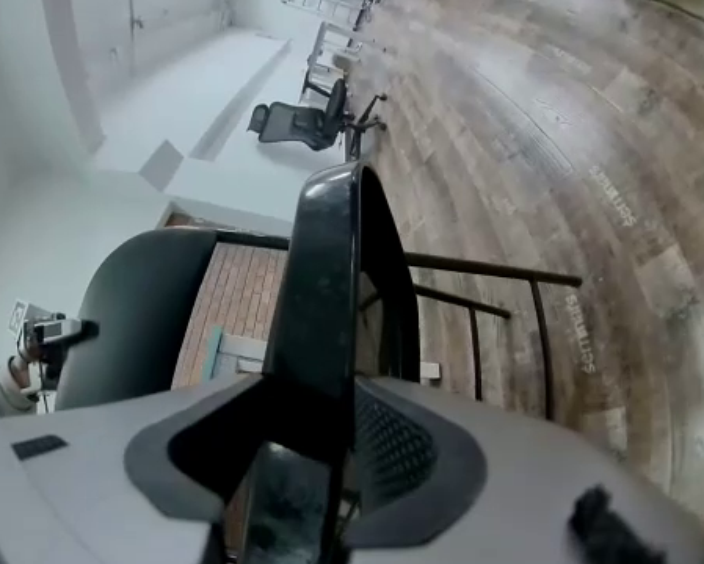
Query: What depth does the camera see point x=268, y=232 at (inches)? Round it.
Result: 66
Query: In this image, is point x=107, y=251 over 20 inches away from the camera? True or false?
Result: true
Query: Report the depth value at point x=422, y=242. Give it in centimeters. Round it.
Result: 110
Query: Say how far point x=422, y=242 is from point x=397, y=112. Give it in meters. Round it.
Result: 1.18
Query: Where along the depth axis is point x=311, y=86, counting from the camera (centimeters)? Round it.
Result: 177
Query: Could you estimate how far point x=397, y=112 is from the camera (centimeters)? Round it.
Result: 156
